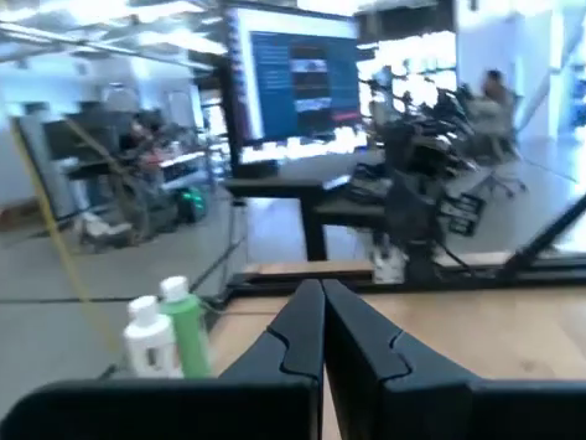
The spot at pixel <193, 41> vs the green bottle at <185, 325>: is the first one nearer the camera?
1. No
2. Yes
1
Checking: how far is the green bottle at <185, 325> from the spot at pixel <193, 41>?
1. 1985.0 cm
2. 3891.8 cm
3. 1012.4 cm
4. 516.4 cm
4
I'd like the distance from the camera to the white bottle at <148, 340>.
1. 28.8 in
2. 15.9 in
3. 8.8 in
2
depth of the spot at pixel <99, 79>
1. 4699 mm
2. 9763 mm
1
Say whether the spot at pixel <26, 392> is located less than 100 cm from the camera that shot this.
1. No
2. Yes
1
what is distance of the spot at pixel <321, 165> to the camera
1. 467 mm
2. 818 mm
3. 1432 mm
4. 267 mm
3
